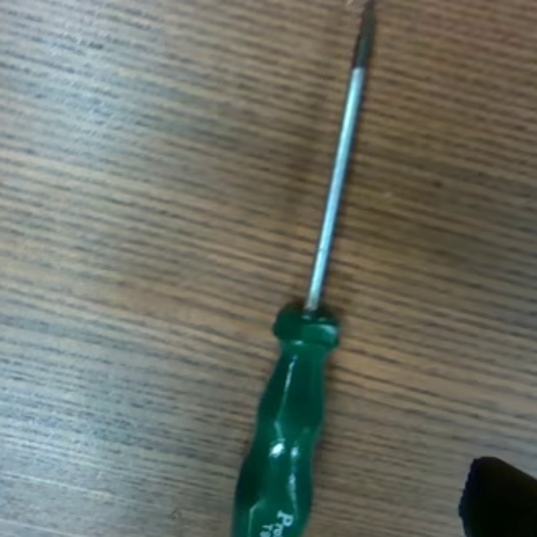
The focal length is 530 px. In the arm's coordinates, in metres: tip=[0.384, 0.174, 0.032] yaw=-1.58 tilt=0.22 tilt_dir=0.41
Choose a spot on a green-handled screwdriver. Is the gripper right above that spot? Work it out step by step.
Green-handled screwdriver: at (273, 490)
Spot straight below the gripper: (231, 380)
Error right in the image ≈ 0.011 m
Error up in the image ≈ -0.020 m
Image right, in the arm's axes = (cos(yaw), sin(yaw)) = (cos(-1.58), sin(-1.58)) = (-0.009, -1.000)
Image up, in the arm's axes = (-sin(yaw), cos(yaw)) = (1.000, -0.009)
Move = error right * image right + error up * image up = 0.011 * (-0.009, -1.000) + (-0.020) * (1.000, -0.009) = (-0.020, -0.011) m
Goal = tip + move = (0.384, 0.174) + (-0.020, -0.011) = (0.364, 0.163) m
Distance to move = sqrt((-0.020)^2 + (-0.011)^2) = 0.023 m
Lined up (within 0.02 m)? 0.023 >= 0.02, so no
